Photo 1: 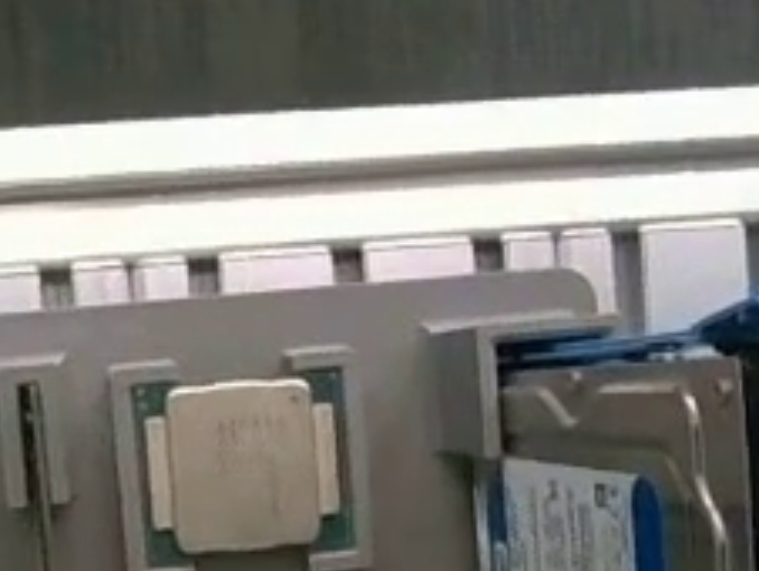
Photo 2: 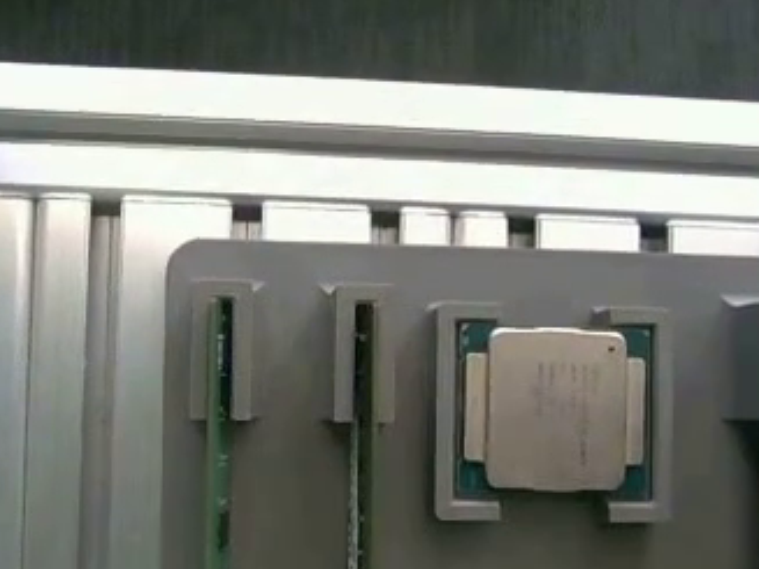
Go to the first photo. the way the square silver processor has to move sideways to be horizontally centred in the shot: right.
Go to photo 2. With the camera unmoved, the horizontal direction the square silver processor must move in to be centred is left.
